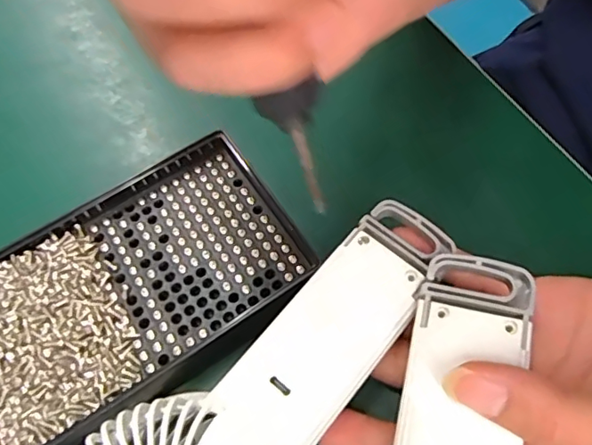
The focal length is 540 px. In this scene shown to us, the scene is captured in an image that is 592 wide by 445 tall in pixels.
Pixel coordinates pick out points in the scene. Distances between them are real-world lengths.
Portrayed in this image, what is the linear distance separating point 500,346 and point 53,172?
23.3 cm

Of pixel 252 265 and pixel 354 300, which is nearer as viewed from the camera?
pixel 354 300

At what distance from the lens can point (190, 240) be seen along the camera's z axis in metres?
0.25

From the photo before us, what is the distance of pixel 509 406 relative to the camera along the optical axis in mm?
160

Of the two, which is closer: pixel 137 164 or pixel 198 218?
pixel 198 218

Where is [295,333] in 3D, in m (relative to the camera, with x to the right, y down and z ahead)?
(0.000, 0.040, 0.202)

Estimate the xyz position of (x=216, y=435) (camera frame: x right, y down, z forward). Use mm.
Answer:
(-26, 70, 184)

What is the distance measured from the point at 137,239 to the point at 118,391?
0.07m

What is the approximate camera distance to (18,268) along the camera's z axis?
9.48 inches

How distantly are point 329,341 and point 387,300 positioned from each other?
2.7 cm

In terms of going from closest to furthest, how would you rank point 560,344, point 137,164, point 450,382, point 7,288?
1. point 450,382
2. point 560,344
3. point 7,288
4. point 137,164

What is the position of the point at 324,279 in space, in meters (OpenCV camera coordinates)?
(0.011, 0.022, 0.211)

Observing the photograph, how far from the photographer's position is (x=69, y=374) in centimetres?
21.7

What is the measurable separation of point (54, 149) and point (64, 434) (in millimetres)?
152

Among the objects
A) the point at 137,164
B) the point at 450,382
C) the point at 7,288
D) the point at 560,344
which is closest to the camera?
the point at 450,382

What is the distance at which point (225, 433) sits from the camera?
0.607 ft

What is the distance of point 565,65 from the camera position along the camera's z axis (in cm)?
33.4

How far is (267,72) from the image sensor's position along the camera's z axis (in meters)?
0.12

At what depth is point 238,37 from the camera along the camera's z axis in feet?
0.38

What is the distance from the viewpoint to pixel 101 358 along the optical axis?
0.22 m

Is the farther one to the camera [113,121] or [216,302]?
[113,121]

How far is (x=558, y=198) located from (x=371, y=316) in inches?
4.30

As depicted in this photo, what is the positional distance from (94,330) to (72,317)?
0.01 metres
